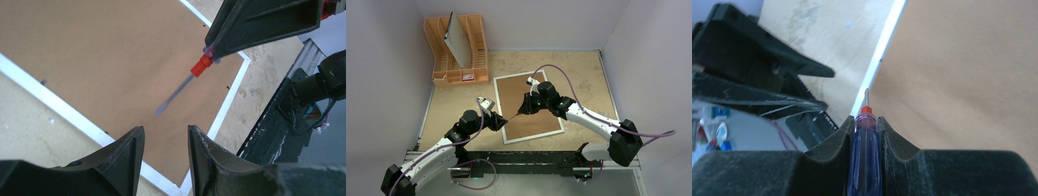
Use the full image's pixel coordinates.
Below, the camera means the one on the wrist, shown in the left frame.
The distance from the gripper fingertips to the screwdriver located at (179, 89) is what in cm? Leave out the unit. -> 14.8
